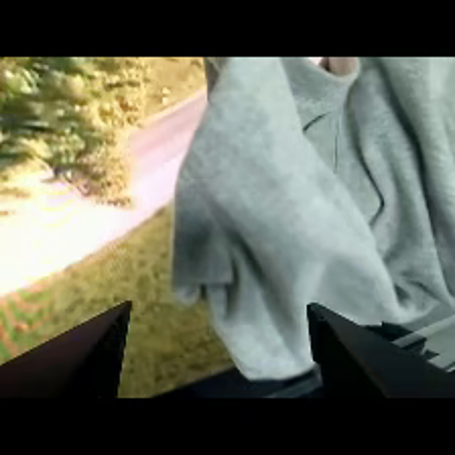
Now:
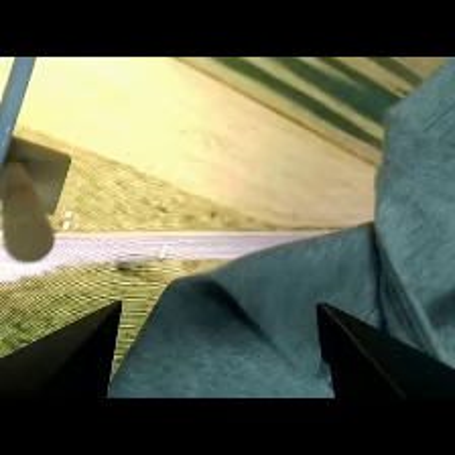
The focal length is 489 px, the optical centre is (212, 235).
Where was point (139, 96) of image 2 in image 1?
out of view
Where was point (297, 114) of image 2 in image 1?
out of view
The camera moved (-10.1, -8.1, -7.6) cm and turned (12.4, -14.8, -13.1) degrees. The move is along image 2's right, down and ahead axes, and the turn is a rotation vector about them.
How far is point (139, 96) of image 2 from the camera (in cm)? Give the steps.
In image 1: out of view, so can't triangulate
Estimated depth ≈ 18.9 cm
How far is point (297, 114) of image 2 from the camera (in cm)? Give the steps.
In image 1: out of view, so can't triangulate
Estimated depth ≈ 21.8 cm
